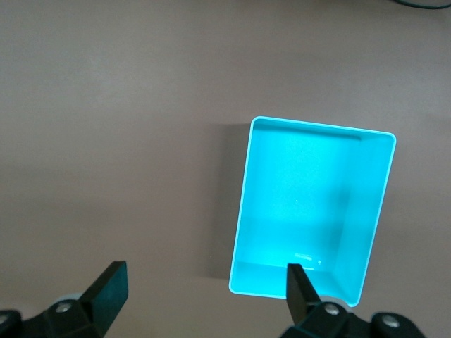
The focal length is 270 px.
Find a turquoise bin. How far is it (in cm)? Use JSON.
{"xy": [315, 179], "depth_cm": 56.1}
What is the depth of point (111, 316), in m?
0.13
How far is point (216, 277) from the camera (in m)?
0.60
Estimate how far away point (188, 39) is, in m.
0.53
